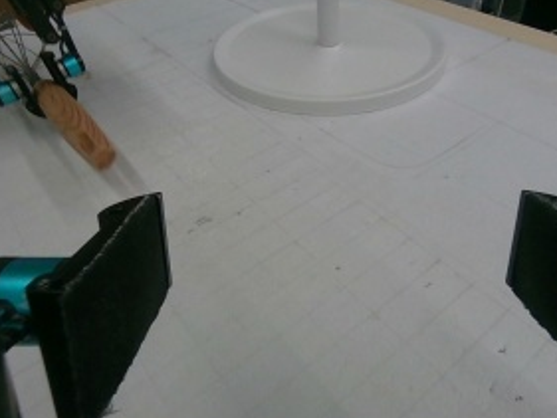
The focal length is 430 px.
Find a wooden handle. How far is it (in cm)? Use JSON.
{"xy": [66, 113], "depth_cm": 28.8}
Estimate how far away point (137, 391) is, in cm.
17.5
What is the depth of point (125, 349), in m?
0.078
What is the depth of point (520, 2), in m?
1.365
